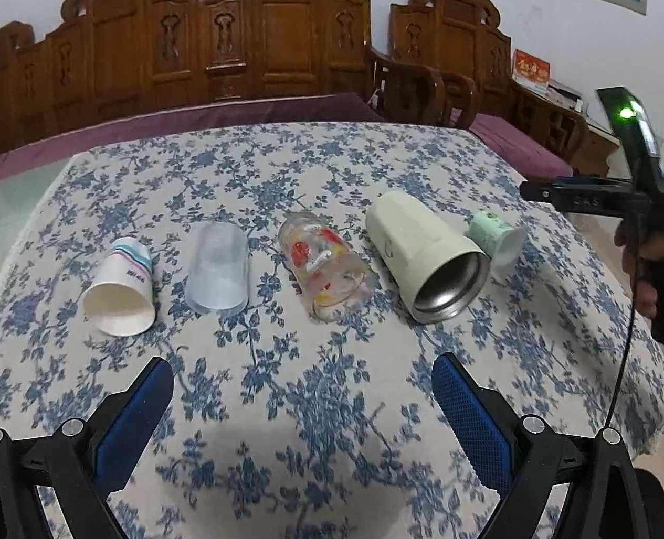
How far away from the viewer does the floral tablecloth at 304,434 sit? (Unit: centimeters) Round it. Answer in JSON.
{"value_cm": 23}
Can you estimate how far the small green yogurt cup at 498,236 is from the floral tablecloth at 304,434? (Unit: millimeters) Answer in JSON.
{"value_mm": 311}
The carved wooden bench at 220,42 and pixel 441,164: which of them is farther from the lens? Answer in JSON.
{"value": "carved wooden bench at 220,42"}
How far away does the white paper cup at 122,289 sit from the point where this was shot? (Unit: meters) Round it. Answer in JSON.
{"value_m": 0.24}
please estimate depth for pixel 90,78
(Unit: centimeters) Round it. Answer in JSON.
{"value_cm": 87}
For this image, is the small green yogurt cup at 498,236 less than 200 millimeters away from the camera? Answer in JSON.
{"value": false}
